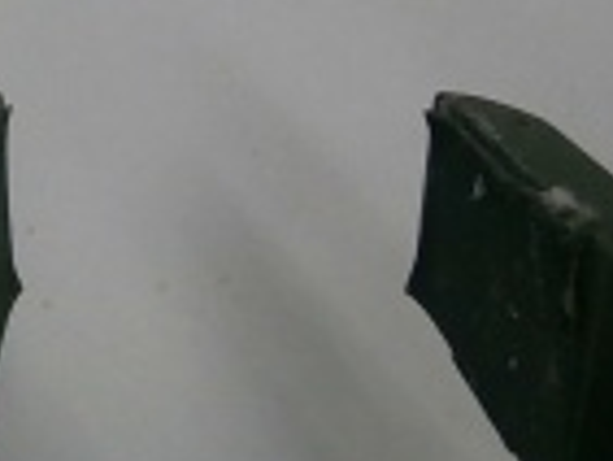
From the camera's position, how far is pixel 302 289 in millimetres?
153

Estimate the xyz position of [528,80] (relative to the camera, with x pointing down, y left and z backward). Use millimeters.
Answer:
(-26, -37, -166)

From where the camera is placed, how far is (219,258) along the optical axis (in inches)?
6.09

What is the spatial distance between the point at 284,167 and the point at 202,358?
35 mm

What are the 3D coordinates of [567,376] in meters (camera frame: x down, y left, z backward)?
(0.012, -0.021, -0.085)

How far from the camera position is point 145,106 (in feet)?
0.536

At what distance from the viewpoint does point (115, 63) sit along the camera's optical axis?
166mm

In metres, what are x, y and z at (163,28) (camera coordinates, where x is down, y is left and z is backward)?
(-0.037, 0.026, -0.169)

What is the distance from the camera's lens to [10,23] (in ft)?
0.554

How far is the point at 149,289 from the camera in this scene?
0.501ft

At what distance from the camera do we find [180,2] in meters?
0.171

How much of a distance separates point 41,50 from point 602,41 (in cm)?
9.9

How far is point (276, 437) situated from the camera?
146 mm

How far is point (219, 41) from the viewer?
0.552 feet
